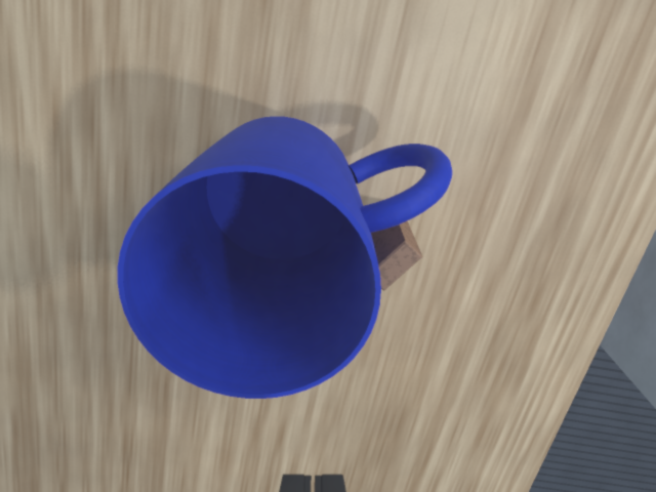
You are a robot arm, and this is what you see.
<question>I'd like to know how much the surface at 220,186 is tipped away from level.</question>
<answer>approx. 0 deg</answer>
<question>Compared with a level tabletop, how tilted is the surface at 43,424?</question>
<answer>approx. 0 deg</answer>
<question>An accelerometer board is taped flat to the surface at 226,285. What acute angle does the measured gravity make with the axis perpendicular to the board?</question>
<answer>approx. 88 deg</answer>
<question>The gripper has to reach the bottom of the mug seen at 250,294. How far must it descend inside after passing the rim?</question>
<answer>approx. 4.3 inches</answer>
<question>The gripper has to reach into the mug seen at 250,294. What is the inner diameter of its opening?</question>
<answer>approx. 3.2 inches</answer>
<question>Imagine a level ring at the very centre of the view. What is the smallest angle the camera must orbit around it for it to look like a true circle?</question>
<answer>approx. 23 deg</answer>
